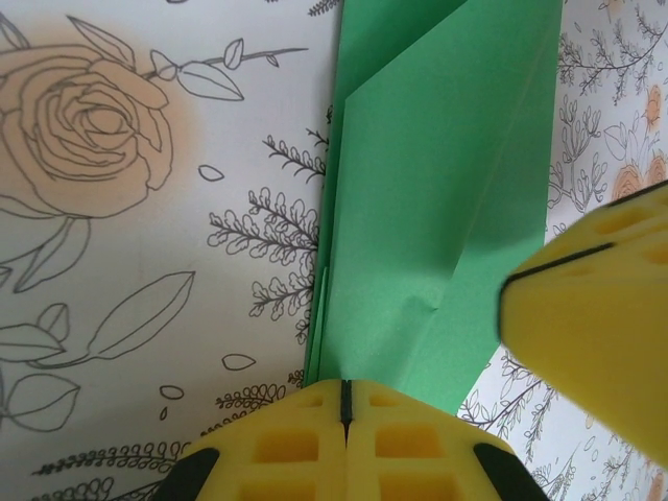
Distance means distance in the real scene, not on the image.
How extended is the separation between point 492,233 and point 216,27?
3.69 inches

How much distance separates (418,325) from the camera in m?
0.108

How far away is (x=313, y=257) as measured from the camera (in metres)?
0.089

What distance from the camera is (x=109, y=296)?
6.6 centimetres

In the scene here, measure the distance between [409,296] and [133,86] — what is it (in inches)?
2.95

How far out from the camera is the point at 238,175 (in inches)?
3.06

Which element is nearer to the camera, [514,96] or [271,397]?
[271,397]

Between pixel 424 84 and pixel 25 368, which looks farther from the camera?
pixel 424 84

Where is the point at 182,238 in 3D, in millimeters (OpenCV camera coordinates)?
(-28, -2, 73)

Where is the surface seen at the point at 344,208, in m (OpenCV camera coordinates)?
(0.002, -0.010, 0.091)

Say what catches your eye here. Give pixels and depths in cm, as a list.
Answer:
- paper (438, 188): 10.6 cm

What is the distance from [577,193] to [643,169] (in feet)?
0.241

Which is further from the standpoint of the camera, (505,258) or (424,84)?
(505,258)

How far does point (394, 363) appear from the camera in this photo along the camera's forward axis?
0.341ft

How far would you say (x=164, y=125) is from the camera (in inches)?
2.72

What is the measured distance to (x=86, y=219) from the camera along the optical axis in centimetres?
6.3

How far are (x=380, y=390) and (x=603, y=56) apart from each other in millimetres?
170

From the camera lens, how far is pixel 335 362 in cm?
9.4
